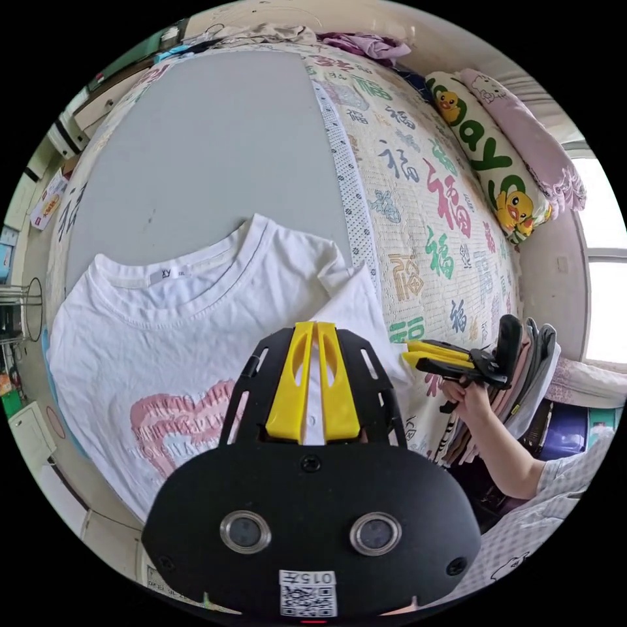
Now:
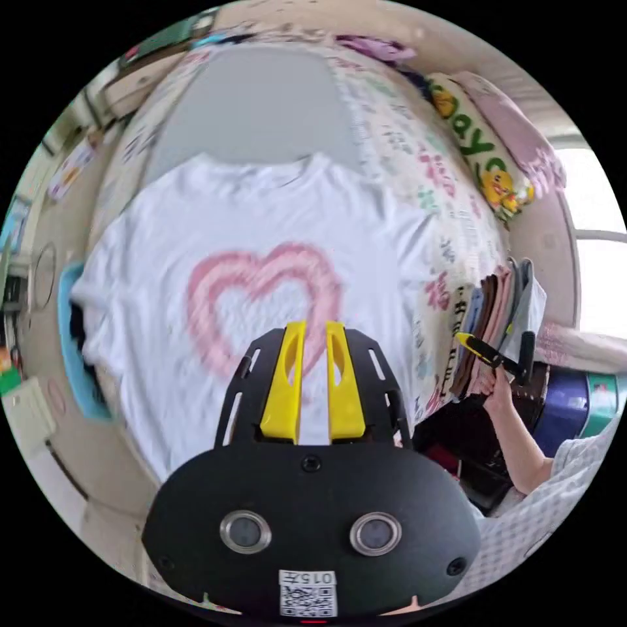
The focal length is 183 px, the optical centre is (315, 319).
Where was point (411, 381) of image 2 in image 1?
hidden
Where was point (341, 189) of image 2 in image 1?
[312, 271]
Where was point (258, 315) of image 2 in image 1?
hidden
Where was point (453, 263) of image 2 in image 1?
[464, 330]
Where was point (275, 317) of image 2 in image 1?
hidden
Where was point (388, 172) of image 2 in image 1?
[390, 218]
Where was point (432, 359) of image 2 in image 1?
[425, 441]
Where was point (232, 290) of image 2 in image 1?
[178, 433]
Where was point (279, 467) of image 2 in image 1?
on the gripper
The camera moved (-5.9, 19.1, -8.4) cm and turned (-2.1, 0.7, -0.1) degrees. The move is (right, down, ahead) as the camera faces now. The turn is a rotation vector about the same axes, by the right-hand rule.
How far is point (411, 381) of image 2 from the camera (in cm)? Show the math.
Match in image 1: hidden, so can't triangulate
Depth by eye ≈ 43.3 cm
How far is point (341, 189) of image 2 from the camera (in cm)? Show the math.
Match in image 1: (312, 271)
Lens distortion: too large to triangulate
Depth by eye ≈ 31.3 cm
